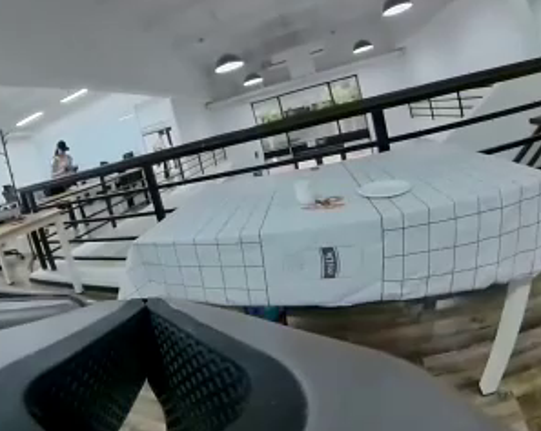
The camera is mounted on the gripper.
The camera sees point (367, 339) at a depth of 130.8 centimeters.
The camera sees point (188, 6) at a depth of 360.4 centimeters.
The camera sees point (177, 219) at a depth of 97.8 centimeters.
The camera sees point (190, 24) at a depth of 416.2 centimeters.
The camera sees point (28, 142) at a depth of 341.5 centimeters.
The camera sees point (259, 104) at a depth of 570.2 centimeters.
